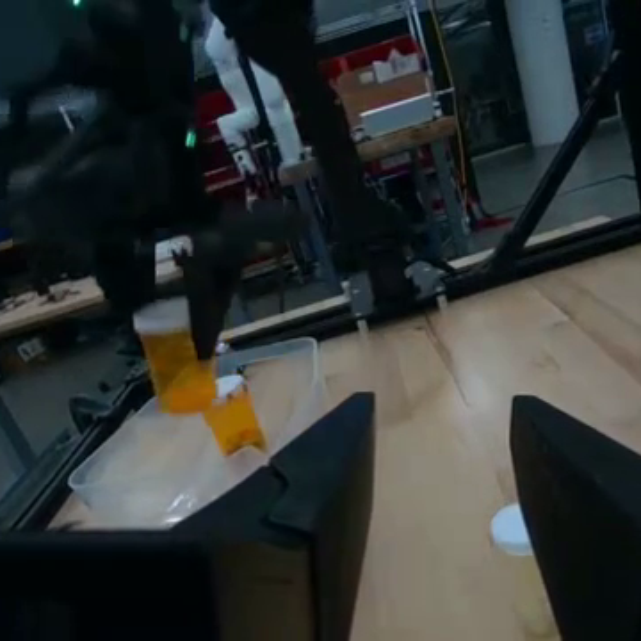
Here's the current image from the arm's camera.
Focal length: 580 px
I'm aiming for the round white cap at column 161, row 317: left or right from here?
left

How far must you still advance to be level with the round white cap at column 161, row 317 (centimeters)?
25.1 centimetres

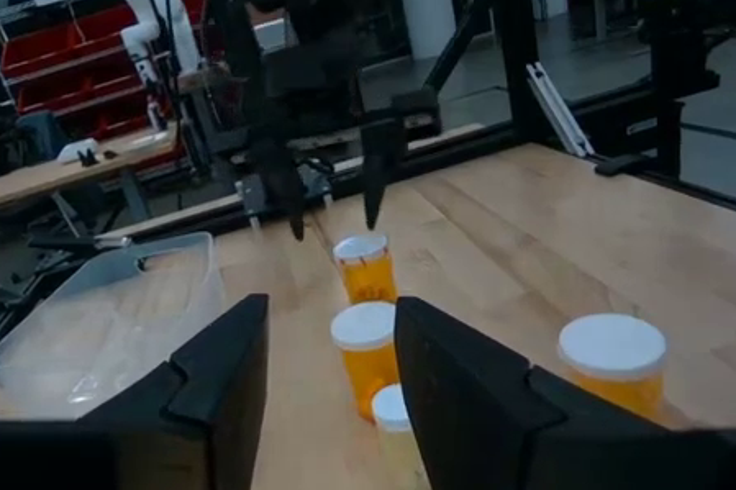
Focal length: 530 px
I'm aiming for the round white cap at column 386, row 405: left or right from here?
right

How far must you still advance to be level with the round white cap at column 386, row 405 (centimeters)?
12.8 centimetres

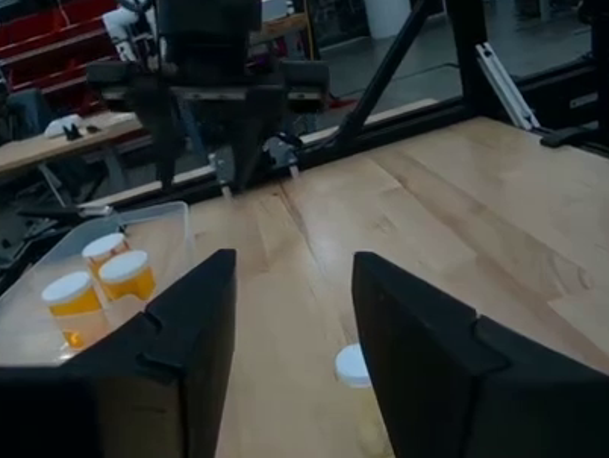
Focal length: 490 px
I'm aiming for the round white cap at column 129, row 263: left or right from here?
left

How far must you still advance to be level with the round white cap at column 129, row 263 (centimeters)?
30.5 centimetres

